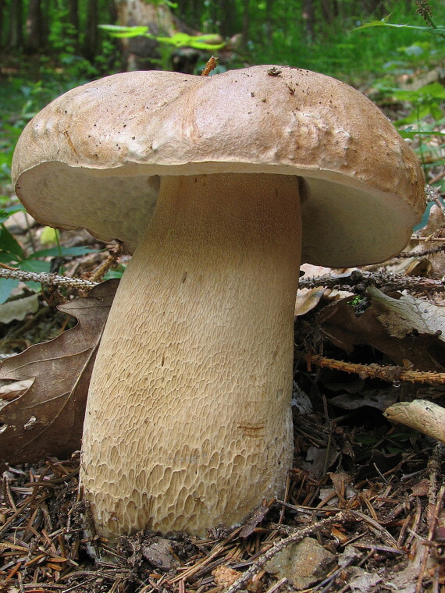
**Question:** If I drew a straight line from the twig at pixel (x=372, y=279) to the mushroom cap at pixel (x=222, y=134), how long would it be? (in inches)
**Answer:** Going straight from the twig at pixel (x=372, y=279) to the mushroom cap at pixel (x=222, y=134) covers 4.0 in.

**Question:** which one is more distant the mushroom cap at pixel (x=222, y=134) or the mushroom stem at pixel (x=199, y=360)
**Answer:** Comparing the mushroom cap at pixel (x=222, y=134) with the mushroom stem at pixel (x=199, y=360), the object at greater depth is the mushroom stem.

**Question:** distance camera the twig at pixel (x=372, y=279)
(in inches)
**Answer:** The twig at pixel (x=372, y=279) has a depth from the camera of 9.6 in.

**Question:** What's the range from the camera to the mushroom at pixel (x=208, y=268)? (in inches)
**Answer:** The photo places the mushroom at pixel (x=208, y=268) at a depth of 8.0 in.

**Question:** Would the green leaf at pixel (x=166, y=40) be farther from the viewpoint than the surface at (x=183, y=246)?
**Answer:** Yes

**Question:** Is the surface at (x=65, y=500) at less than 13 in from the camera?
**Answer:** Yes

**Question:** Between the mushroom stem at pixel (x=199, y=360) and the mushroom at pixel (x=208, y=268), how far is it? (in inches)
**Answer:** The vector from the mushroom at pixel (x=208, y=268) to the mushroom stem at pixel (x=199, y=360) has a length of 1.1 in.

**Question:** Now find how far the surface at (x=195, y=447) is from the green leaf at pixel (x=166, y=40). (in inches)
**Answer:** The straight-line distance between the green leaf at pixel (x=166, y=40) and the surface at (x=195, y=447) is 14.5 in.

